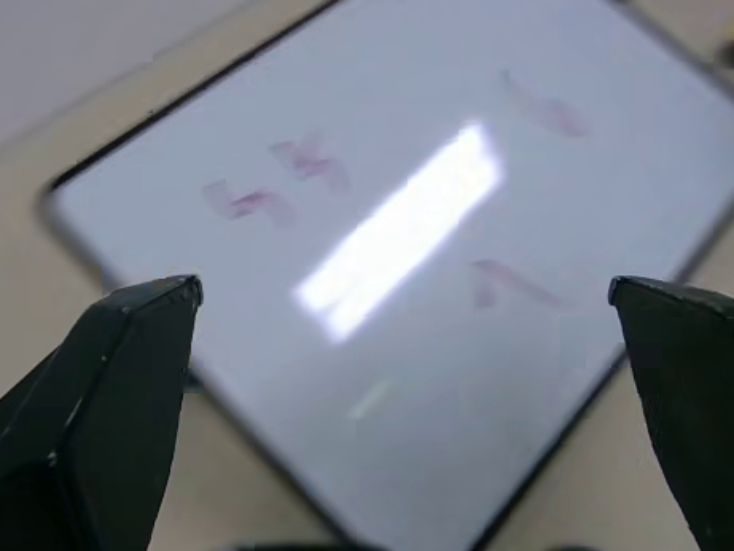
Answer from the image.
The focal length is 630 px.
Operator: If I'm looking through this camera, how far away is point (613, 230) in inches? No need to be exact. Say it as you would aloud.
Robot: ten inches
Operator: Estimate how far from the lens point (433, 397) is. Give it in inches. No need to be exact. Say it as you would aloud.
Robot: nine inches
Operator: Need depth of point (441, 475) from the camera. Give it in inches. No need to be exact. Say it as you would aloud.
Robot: eight inches
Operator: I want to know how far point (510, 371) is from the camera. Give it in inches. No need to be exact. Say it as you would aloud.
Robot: nine inches
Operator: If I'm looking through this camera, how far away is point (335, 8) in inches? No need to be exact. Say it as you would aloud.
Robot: eleven inches
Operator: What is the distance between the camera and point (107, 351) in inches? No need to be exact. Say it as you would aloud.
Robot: three inches
